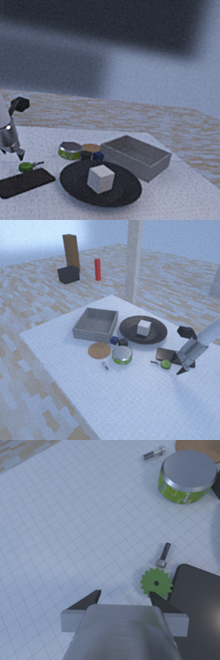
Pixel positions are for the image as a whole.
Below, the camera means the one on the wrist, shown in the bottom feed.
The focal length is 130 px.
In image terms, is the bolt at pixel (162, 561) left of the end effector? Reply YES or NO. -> NO
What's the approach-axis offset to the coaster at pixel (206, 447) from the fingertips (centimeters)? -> 14.4 cm
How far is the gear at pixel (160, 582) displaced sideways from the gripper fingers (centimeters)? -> 4.6 cm to the right
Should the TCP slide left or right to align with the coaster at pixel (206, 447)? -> Right
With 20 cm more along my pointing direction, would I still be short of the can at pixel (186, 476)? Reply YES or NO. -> NO
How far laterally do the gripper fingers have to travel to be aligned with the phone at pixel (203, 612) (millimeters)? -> 96 mm to the right
